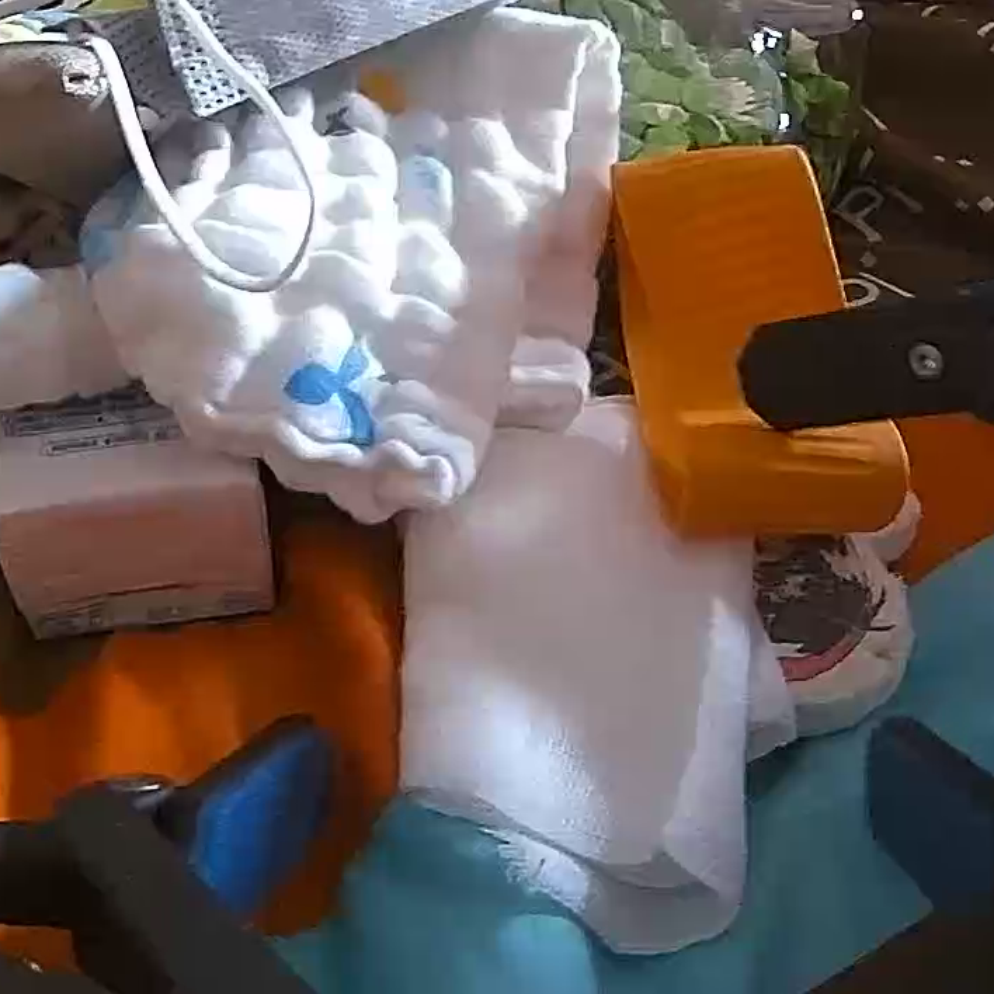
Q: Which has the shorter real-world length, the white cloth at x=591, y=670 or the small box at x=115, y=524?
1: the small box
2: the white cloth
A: 1
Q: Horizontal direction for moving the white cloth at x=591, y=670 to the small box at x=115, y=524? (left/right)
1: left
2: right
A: 1
